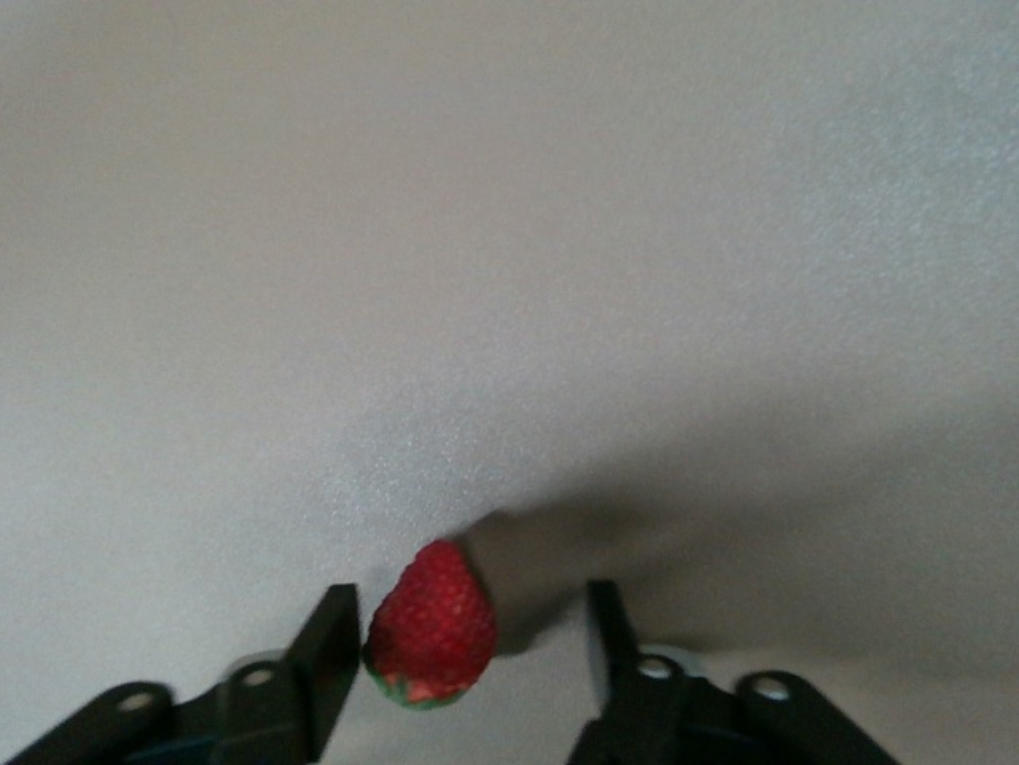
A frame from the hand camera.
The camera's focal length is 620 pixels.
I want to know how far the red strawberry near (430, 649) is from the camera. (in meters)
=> Approx. 0.135 meters
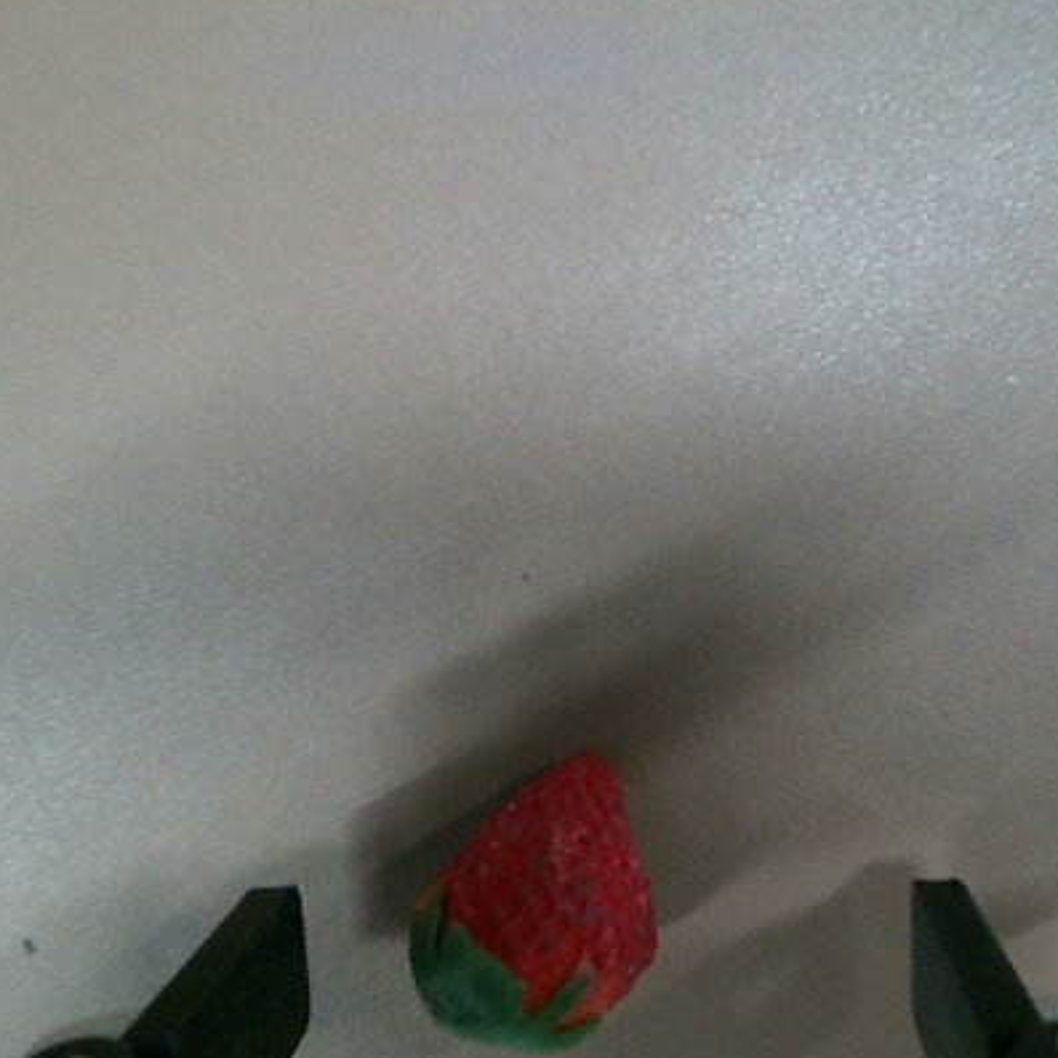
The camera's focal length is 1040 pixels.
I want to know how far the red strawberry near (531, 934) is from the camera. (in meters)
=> Approx. 0.131 meters
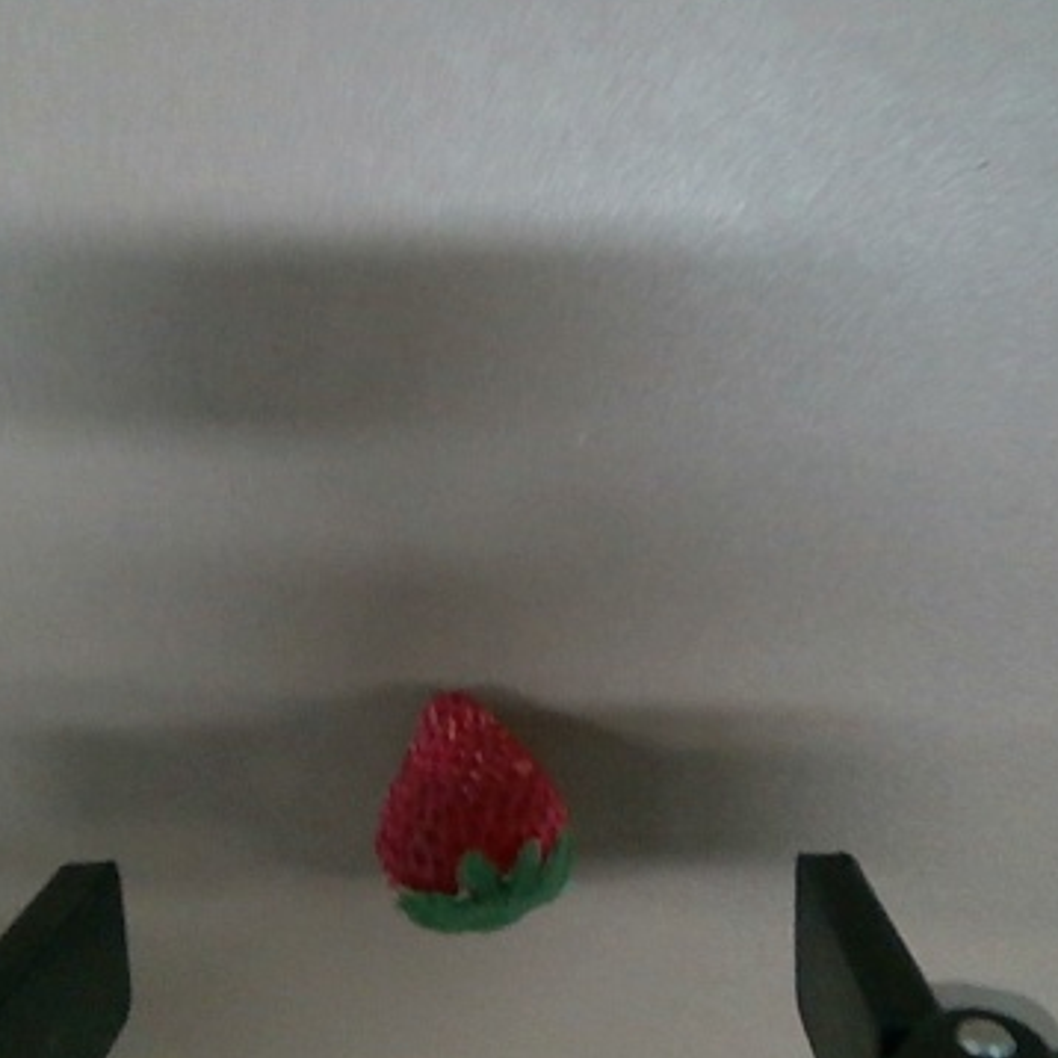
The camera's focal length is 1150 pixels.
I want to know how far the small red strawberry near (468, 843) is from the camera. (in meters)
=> Approx. 0.180 meters
